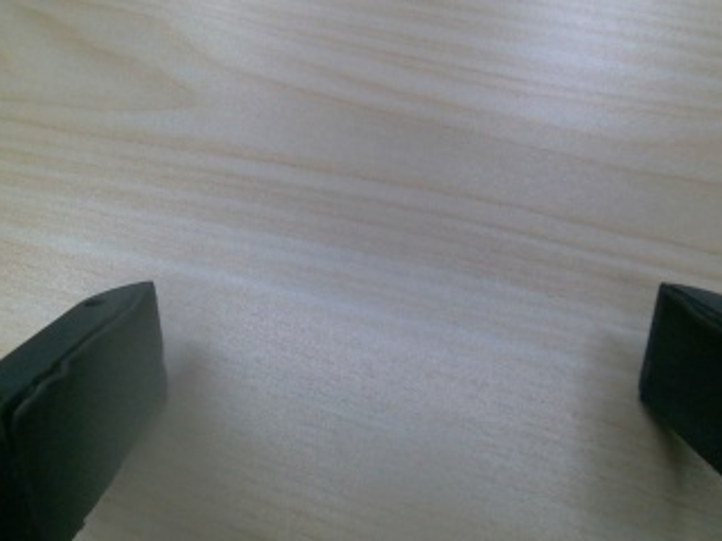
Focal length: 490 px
### Which one's nearer, the point at <481, 95> or the point at <558, 492>?
a. the point at <558, 492>
b. the point at <481, 95>
a

### By how much does the camera's distance to the point at <404, 152> exceed its distance to the point at <583, 296>? Use centimetres.
2.1 cm

### Estimate the camera's range to the point at <98, 185>.
a. 5.5 cm
b. 20.9 cm
c. 13.4 cm
d. 8.6 cm
c

### So how far away from us is the point at <222, 327> in this picture?
a. 2.7 cm
b. 7.1 cm
c. 11.6 cm
d. 4.3 cm
c

### the depth at the point at <375, 149>?
a. 13.6 cm
b. 25.4 cm
a

### Distance between the point at <375, 149> and the point at <404, 152> please
Use centimetres.
0.8 cm

